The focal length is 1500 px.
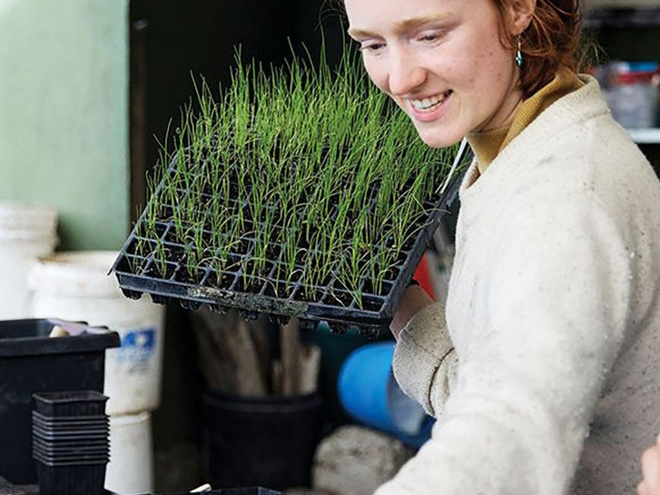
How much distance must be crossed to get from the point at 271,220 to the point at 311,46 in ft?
12.5

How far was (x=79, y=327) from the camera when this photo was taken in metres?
3.06

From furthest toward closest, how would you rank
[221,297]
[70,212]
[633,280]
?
1. [70,212]
2. [221,297]
3. [633,280]

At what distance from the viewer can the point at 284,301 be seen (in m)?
2.43

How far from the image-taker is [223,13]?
590 centimetres

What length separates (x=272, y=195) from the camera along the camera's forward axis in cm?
271

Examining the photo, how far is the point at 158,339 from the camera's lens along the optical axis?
477cm

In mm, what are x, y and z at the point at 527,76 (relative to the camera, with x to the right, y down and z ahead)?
(270, -233, 2041)

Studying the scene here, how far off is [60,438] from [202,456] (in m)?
3.16

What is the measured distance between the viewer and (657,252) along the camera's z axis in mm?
1792

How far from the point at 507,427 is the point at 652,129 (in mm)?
4076

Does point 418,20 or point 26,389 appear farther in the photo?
point 26,389

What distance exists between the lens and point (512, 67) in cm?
203

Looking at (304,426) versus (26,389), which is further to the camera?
(304,426)

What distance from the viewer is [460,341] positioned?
1935mm

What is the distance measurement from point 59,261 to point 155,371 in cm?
47

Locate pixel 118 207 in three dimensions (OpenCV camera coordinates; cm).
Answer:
(-72, -14, 513)

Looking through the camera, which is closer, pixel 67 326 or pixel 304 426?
pixel 67 326

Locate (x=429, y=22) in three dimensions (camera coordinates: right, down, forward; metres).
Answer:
(0.13, -0.30, 1.98)

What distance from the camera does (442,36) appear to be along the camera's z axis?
2.00 metres

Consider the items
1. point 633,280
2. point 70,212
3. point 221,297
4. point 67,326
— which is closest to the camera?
point 633,280

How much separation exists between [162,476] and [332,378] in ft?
3.30

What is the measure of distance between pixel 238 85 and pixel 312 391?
9.89 feet
